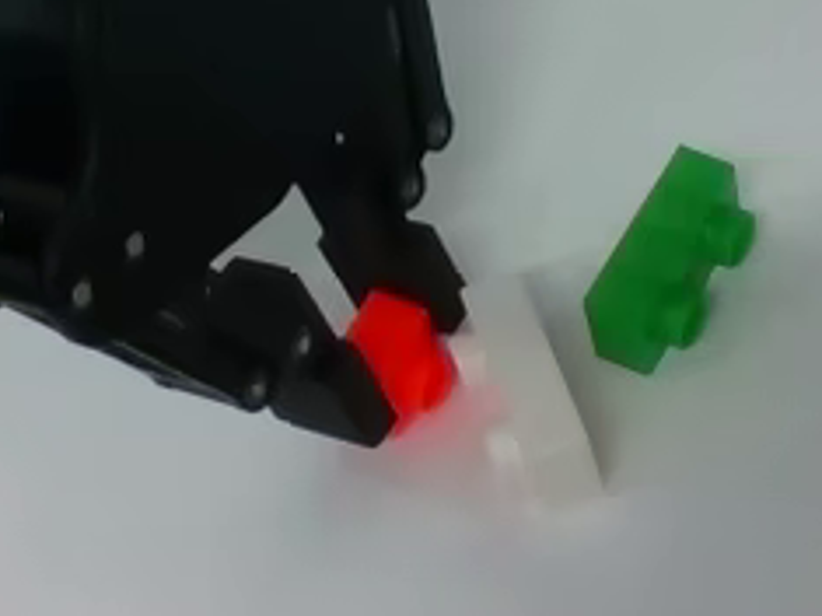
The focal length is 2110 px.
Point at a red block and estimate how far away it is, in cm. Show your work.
Position in the image: (397, 348)
Edges: (371, 292), (433, 410)
Size in the image = √((433 - 371)² + (410 - 292)²) = 133 px
True size ≈ 2.0 cm
Depth = focal length × true size / size in the image = 2110 × 2.0 / 133 = 31.7 cm
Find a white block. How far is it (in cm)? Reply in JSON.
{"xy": [543, 425], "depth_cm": 30.9}
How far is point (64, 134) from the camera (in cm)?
24.3
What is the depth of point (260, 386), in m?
0.282
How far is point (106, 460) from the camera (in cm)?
33.4
